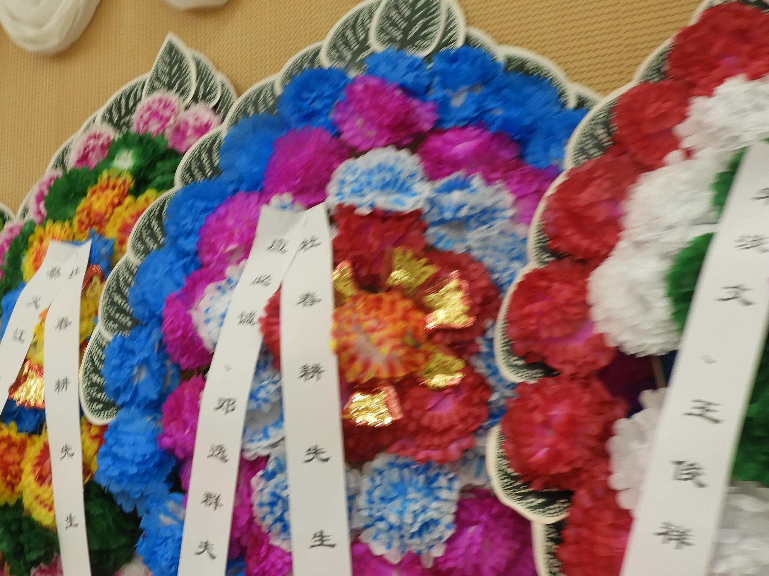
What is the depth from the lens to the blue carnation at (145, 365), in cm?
174.5
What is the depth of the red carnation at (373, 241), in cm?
141.3
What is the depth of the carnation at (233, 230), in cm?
177.6
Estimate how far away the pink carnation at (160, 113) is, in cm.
198.9
